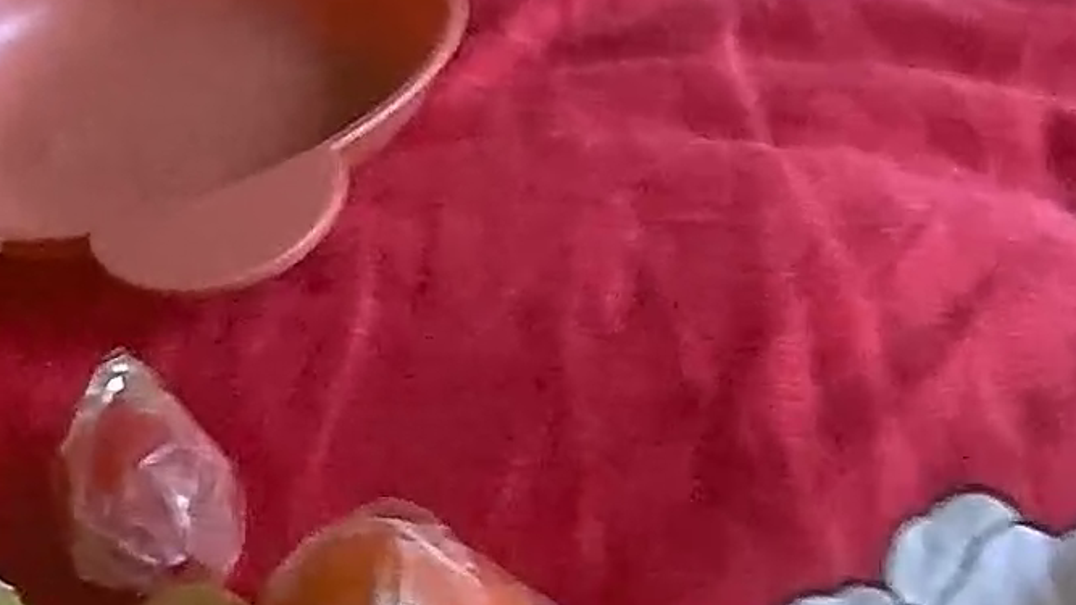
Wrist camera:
* **width across the red wrapped fruit at (152,489):** 3 cm.
* **the red wrapped fruit at (152,489) depth (from camera):** 14 cm.
